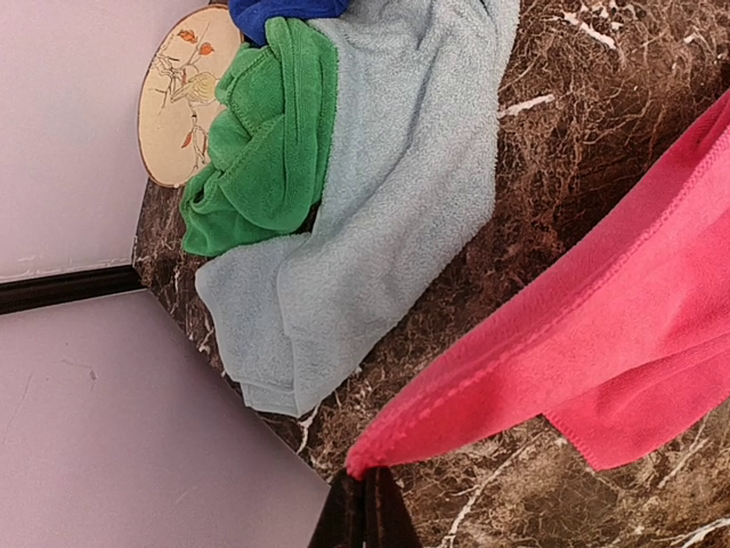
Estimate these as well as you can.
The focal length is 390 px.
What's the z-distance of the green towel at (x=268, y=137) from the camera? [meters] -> 0.252 m
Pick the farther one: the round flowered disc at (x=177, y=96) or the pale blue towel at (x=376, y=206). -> The round flowered disc
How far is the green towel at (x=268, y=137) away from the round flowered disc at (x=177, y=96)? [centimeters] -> 21.3 cm
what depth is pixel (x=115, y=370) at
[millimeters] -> 391 mm
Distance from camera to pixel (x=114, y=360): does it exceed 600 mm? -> No
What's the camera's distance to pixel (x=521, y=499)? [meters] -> 0.238 m
